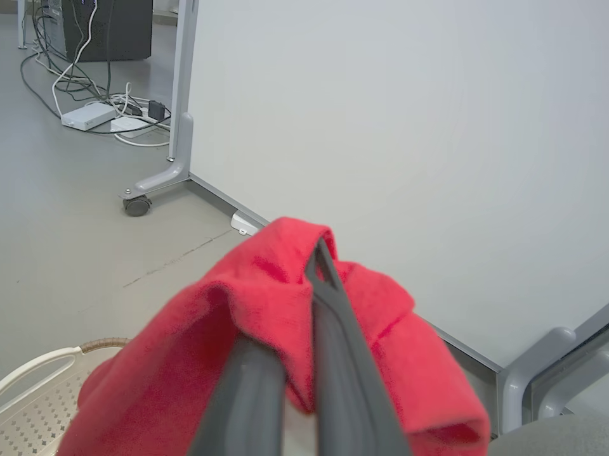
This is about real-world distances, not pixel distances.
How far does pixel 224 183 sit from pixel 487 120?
24.67 inches

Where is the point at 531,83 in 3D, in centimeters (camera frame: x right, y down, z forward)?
(33.5, -21.5, 44.4)

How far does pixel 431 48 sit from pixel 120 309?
72.8 cm

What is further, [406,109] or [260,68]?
[260,68]

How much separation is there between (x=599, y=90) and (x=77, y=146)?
1.263 metres

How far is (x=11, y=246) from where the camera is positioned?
628 millimetres

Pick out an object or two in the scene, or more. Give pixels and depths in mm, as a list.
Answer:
- red garment [254, 297]: 67 mm

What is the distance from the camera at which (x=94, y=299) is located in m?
0.595

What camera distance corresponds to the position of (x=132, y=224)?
77.8 centimetres

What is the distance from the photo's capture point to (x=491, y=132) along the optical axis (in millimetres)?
496

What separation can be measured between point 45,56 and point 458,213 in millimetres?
1970

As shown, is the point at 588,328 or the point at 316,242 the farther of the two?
the point at 588,328

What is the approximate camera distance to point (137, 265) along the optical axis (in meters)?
0.684

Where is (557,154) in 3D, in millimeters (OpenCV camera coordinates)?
(390, -114, 464)

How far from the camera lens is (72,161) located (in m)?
0.901

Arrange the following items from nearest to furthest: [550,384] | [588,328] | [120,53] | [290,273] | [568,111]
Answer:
[290,273], [568,111], [588,328], [550,384], [120,53]

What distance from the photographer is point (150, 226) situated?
0.787m

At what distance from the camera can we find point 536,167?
0.484 m
